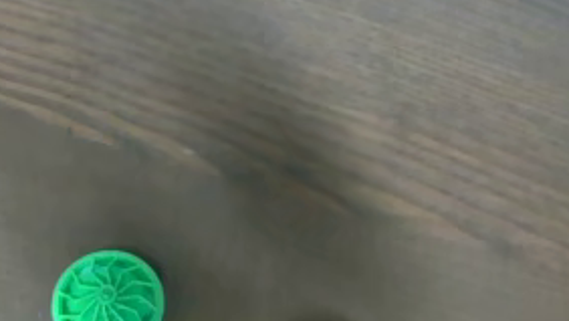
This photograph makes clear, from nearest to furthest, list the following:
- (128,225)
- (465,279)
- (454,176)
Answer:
1. (128,225)
2. (465,279)
3. (454,176)

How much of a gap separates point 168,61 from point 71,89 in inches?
2.34

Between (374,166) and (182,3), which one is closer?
(374,166)

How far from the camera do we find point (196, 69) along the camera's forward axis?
0.40 metres

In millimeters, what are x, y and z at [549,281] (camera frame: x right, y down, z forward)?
(155, 71, 381)

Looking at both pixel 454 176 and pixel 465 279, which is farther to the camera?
pixel 454 176

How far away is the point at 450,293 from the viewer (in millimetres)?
365

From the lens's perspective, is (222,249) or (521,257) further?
(521,257)

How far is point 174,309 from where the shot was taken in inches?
13.02

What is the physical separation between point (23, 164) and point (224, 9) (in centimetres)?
16.0

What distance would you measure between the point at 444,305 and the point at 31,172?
0.780ft

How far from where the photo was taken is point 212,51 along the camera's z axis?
0.41m

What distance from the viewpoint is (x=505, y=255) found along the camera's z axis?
38.3 cm

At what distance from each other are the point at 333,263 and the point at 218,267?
0.209 feet

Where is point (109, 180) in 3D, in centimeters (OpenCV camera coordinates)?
(-9.6, 1.1, 35.7)

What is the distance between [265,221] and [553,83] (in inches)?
8.93

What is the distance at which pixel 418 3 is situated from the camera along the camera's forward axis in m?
0.46

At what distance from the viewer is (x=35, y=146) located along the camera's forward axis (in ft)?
1.17

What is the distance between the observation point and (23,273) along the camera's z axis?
325 mm

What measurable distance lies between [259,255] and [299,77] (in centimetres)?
12.0

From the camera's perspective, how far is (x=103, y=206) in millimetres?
349

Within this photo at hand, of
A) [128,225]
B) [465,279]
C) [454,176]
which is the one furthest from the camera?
[454,176]

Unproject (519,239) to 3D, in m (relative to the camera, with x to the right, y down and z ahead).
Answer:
(0.139, 0.047, 0.390)
